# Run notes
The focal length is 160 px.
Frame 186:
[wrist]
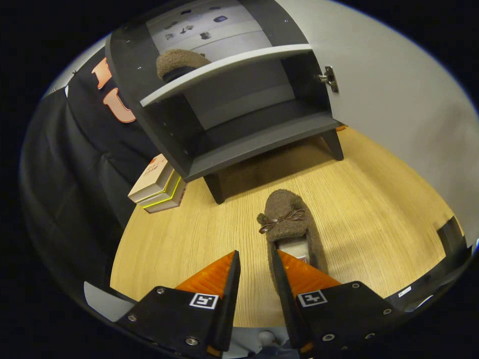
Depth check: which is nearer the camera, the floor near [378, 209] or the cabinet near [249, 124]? the floor
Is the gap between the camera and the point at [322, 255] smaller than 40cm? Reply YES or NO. YES
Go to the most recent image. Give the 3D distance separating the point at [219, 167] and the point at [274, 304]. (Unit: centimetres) 28.4cm
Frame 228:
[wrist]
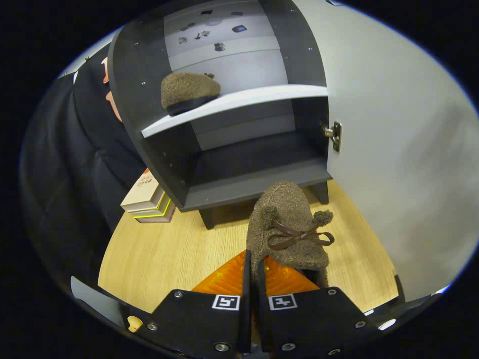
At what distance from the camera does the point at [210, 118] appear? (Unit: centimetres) 48.4cm
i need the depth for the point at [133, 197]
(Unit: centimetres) 46.1cm
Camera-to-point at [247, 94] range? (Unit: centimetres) 24.3cm
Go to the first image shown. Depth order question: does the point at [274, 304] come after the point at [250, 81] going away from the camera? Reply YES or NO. NO
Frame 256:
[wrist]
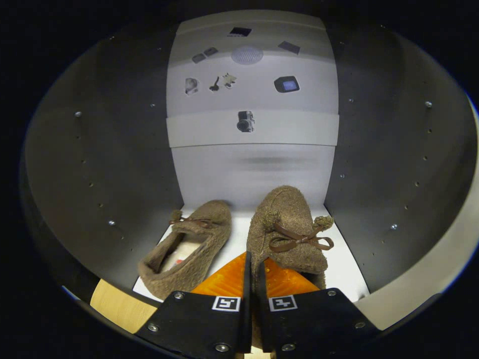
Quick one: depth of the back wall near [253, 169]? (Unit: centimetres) 31.5cm
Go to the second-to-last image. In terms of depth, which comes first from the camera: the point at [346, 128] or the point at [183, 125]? the point at [346, 128]
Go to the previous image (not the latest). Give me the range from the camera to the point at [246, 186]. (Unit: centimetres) 32.9cm
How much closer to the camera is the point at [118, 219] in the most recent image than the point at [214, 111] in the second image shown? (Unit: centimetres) 5.3cm
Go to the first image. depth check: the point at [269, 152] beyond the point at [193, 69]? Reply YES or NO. YES
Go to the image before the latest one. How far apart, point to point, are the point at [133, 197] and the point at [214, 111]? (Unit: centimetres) 43.6cm
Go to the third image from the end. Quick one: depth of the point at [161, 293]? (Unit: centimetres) 6.3cm
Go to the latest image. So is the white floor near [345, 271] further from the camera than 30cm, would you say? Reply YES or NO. NO
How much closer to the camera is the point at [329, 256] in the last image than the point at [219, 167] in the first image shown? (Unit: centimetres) 11.0cm
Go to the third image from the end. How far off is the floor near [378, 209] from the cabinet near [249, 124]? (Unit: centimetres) 37.2cm
